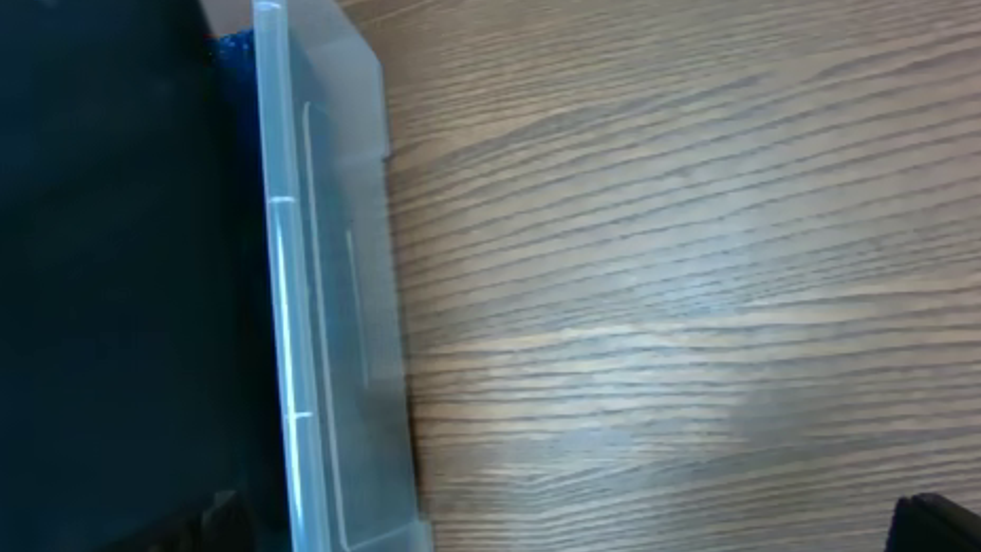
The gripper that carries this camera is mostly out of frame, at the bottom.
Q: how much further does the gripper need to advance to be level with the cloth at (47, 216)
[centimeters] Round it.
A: 19 centimeters
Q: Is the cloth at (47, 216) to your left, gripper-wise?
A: yes
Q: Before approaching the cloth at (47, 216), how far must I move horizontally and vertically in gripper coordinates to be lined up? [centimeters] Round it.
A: left 22 centimeters and down 2 centimeters
